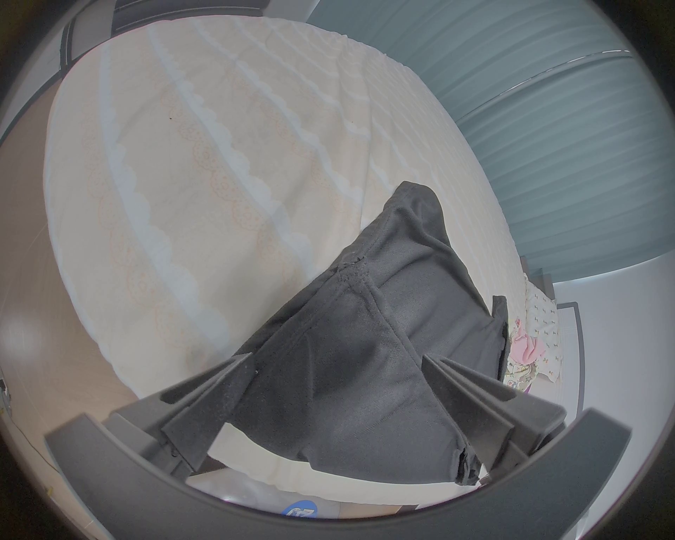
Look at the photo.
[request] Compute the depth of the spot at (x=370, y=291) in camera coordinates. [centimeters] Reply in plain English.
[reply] From the lens, the spot at (x=370, y=291) is about 14.1cm away.
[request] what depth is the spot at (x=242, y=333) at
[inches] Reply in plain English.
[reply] The camera sees the spot at (x=242, y=333) at a depth of 3.9in.
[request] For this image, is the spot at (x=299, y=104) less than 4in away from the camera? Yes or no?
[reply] No
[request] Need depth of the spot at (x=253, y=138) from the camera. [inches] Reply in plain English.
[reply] From the lens, the spot at (x=253, y=138) is about 4.9in away.
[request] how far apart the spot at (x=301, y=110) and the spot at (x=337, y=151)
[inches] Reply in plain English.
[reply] The estimated distance from the spot at (x=337, y=151) to the spot at (x=301, y=110) is 2.5in.
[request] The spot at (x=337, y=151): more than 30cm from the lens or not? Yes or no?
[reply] No
